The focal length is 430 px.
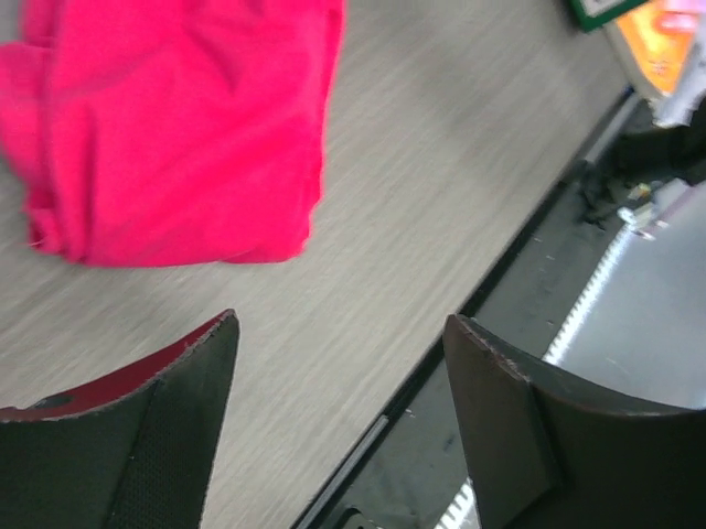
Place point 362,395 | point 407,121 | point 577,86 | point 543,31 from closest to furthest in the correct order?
point 362,395, point 407,121, point 543,31, point 577,86

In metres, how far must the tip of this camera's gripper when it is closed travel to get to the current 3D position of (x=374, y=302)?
0.205

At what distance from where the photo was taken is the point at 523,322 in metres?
0.445

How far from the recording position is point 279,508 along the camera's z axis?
309 mm

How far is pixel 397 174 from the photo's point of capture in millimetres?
367

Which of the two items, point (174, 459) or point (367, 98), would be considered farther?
point (367, 98)

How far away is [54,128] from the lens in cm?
20.7

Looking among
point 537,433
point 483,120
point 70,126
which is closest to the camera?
point 537,433

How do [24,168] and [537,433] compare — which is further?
[24,168]

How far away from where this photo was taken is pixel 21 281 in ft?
0.764

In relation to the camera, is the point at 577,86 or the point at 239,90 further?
the point at 577,86

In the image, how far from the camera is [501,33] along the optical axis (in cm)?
43.7

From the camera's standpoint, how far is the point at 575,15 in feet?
1.651

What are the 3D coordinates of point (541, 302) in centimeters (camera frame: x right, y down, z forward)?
(19.9, 3.8, 46.0)

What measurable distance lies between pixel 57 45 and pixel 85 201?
79 millimetres

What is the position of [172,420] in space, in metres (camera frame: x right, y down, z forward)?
(-0.039, 0.033, 0.091)

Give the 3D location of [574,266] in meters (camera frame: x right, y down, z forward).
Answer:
(0.252, -0.001, 0.492)

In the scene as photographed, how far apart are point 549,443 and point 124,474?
72 mm

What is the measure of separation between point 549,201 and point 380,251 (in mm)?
235

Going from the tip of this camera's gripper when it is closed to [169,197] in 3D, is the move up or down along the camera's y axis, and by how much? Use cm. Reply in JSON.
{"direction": "up", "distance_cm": 5.6}

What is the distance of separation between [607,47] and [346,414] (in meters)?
0.547

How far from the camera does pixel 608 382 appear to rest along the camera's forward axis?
52.5 cm

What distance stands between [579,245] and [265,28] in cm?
41.7

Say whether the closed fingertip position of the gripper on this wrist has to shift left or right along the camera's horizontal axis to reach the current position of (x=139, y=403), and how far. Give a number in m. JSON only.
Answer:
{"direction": "left", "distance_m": 0.035}

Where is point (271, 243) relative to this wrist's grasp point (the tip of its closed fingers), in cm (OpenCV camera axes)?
(-4.8, -3.3, 12.1)

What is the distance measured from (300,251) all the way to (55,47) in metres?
0.181

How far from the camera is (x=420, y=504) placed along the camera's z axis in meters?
0.372
